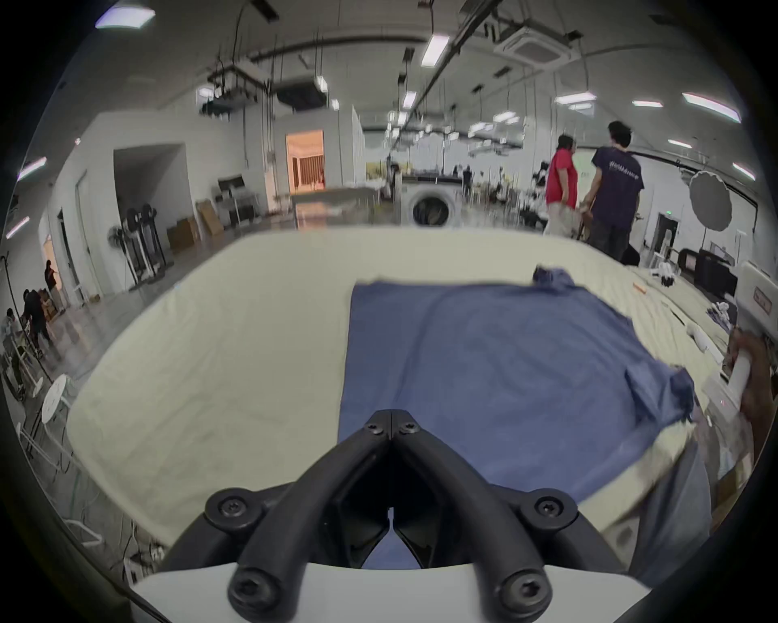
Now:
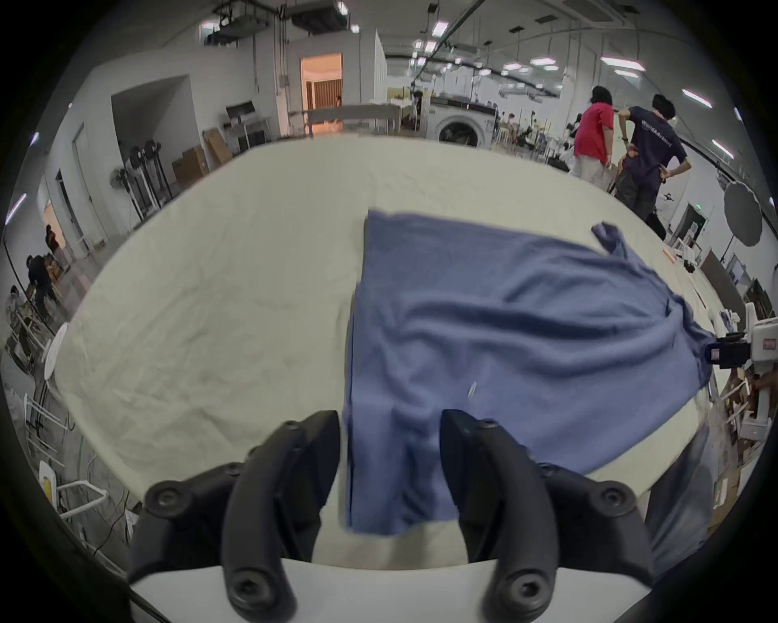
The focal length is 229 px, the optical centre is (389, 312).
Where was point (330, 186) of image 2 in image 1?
[307, 299]
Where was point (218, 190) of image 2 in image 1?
[211, 290]
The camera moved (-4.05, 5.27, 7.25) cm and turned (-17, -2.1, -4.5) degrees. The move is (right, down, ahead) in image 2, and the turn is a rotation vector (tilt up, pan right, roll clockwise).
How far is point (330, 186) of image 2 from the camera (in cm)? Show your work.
Match in image 1: (307, 299)
Lens distortion: too large to triangulate
Depth by eye ≈ 36.1 cm
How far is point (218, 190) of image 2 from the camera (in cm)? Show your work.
Match in image 1: (211, 290)
Lens distortion: too large to triangulate
Depth by eye ≈ 39.7 cm
